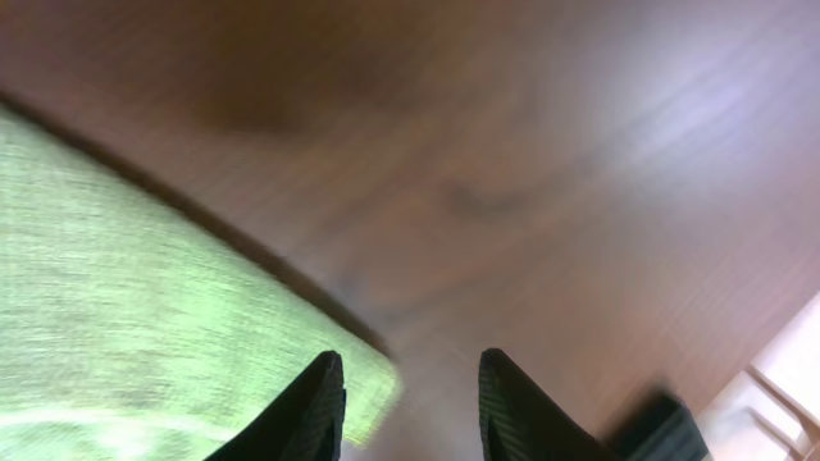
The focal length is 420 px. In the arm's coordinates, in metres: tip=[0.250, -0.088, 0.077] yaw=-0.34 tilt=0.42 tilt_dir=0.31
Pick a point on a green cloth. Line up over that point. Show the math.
Green cloth: pixel (158, 338)
Where the gripper would land: (335, 274)
Gap right in the image ≈ -0.069 m
Gap up in the image ≈ -0.020 m
Image right, in the arm's axes = (cos(yaw), sin(yaw)) = (cos(-0.34), sin(-0.34)) = (0.943, -0.333)
Image up, in the arm's axes = (-sin(yaw), cos(yaw)) = (0.333, 0.943)
Move = gap right * image right + gap up * image up = -0.069 * (0.943, -0.333) + (-0.020) * (0.333, 0.943) = (-0.072, 0.004) m
New position = tip + move = (0.250, -0.088) + (-0.072, 0.004) = (0.178, -0.084) m
Length of the move = sqrt((-0.072)^2 + 0.004^2) = 0.072 m
Lined up before the move (within 0.02 m)? 0.072 >= 0.02, so no
